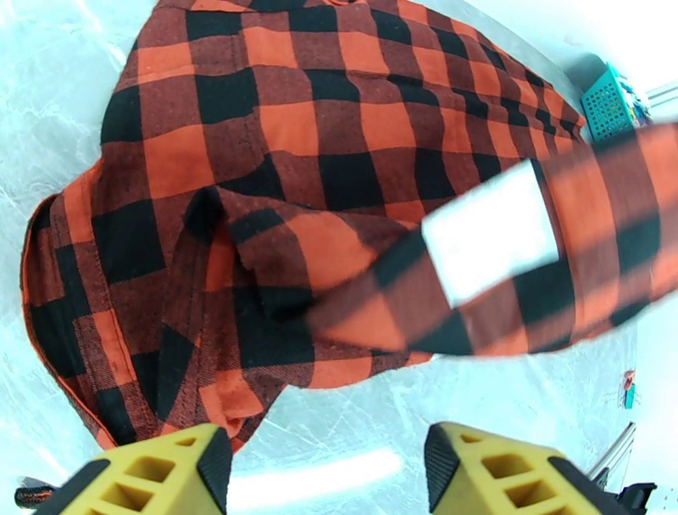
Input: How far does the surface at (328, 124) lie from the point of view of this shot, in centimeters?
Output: Roughly 22.4 centimeters.
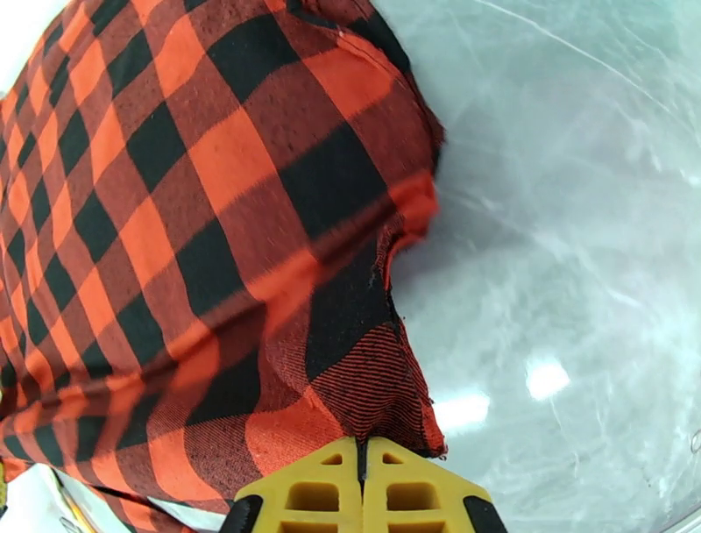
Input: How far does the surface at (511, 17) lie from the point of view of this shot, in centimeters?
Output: Roughly 12.6 centimeters.
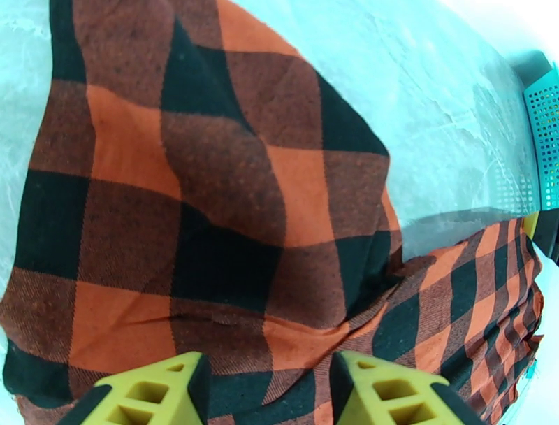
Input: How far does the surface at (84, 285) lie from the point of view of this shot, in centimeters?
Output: Roughly 9.0 centimeters.
